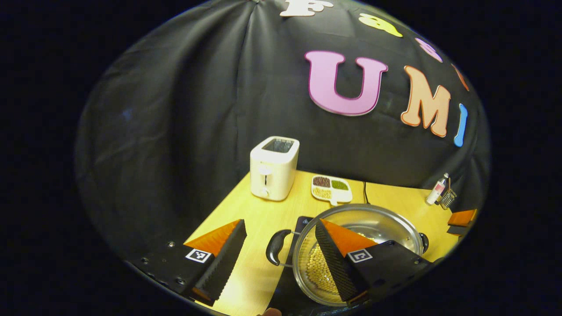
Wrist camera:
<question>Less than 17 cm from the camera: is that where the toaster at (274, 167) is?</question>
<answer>nope</answer>
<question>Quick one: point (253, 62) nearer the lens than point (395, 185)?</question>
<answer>yep</answer>
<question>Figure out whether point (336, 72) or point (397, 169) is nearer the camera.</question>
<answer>point (336, 72)</answer>
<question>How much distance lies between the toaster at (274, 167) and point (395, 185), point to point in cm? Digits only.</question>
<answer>62</answer>
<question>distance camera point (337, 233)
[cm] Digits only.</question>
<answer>10</answer>
